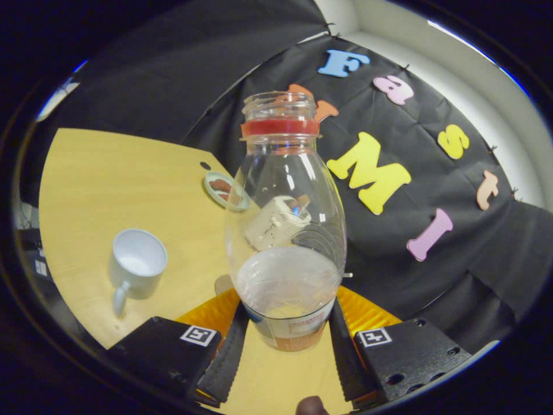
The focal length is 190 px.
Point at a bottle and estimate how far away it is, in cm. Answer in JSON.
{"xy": [284, 217], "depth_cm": 7.3}
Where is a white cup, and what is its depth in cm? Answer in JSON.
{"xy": [136, 274], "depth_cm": 16.6}
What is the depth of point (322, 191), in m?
0.08
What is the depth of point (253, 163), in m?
0.08
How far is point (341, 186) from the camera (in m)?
0.83
